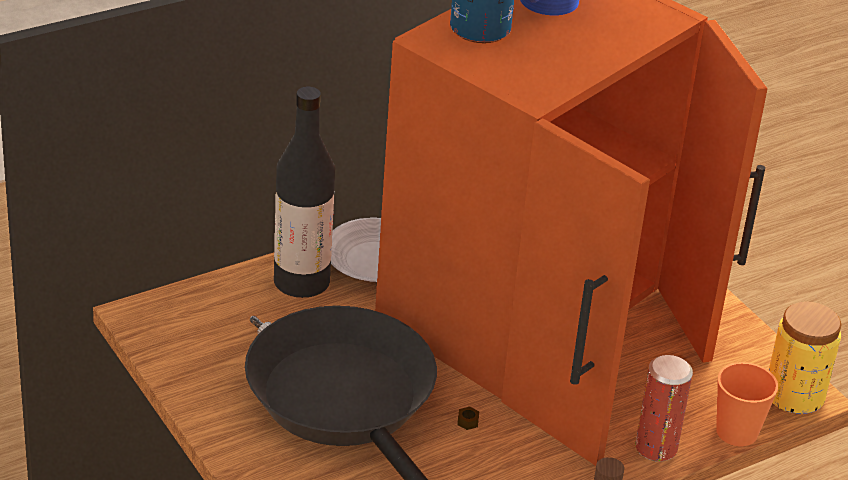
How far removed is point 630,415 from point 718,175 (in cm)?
32.2

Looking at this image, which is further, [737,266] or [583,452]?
[737,266]

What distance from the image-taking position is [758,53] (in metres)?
4.728

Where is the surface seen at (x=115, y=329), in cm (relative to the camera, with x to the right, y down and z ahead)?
(-40.0, 11.6, 258.4)

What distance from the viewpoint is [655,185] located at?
8.636ft

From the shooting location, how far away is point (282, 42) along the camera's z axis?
2.880m

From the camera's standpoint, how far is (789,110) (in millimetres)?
4539

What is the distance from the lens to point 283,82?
2.924 meters

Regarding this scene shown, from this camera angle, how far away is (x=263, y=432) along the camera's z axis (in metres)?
2.449

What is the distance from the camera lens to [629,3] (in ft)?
8.151

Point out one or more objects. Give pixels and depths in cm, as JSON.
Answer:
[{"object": "pan", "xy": [343, 377], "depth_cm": 253.3}, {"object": "cylinder", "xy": [609, 469], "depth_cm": 240.6}]

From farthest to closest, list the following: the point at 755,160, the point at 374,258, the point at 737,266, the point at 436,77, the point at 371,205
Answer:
1. the point at 755,160
2. the point at 737,266
3. the point at 371,205
4. the point at 374,258
5. the point at 436,77

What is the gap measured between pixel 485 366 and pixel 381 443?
0.206 metres

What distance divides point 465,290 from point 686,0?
2.577 m

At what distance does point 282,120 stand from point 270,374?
0.558m

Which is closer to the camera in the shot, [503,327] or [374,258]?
[503,327]

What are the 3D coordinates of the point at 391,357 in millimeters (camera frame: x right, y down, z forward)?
(-42, 151, 2568)

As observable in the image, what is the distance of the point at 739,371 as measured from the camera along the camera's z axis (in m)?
2.488
